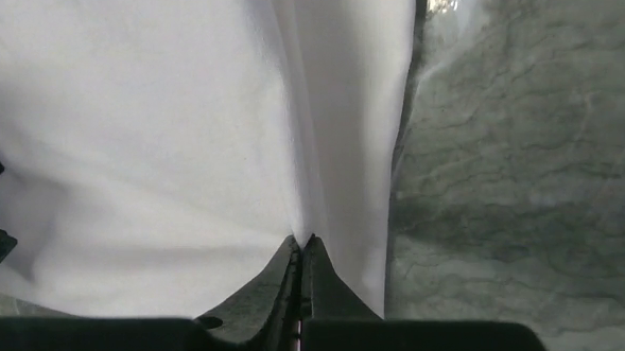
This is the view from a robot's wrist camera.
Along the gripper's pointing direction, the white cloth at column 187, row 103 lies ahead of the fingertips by 2.3 inches.
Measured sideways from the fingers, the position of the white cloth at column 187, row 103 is 2.0 inches to the left.
